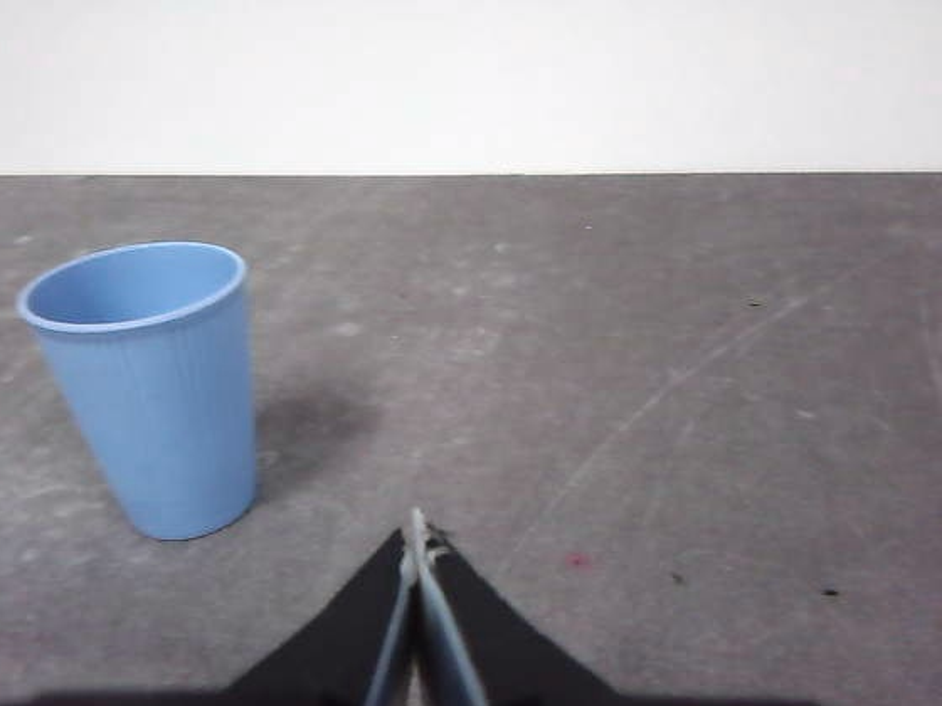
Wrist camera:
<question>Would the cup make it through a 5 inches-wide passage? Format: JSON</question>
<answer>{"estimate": true}</answer>
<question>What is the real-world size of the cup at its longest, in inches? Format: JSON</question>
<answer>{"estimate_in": 4.6}</answer>
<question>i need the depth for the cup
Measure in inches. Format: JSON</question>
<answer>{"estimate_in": 10.3}</answer>
